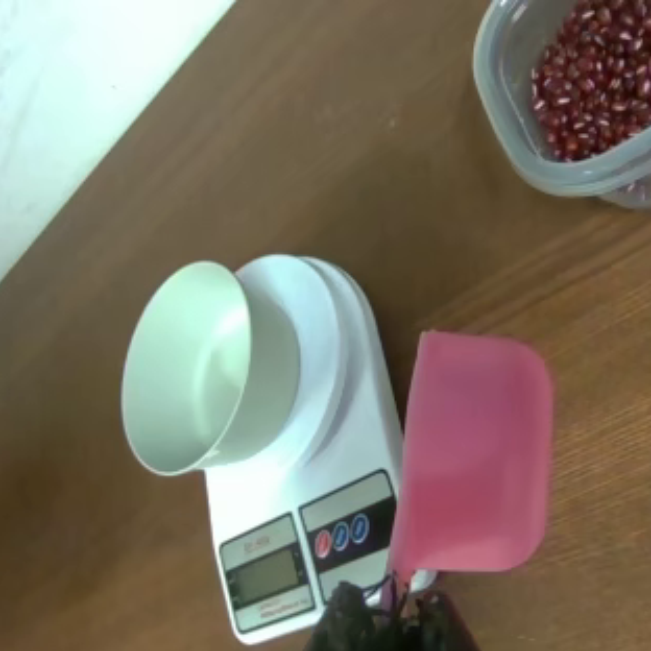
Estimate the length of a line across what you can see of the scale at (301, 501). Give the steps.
Actual size ≈ 20.7 cm
Edges: (303, 259), (303, 627)
Size in pixels = 627 - 259 = 368 px
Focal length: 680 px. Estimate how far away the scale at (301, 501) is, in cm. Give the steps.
Depth = focal length × actual size / size in pixels = 680 × 20.7 / 368 = 38.2 cm
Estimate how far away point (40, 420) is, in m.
0.664
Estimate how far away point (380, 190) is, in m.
0.425
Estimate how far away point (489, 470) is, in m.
0.104
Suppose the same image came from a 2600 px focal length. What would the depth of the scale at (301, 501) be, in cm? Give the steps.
Depth = focal length × actual size / size in pixels = 2600 × 20.7 / 368 = 146.2 cm
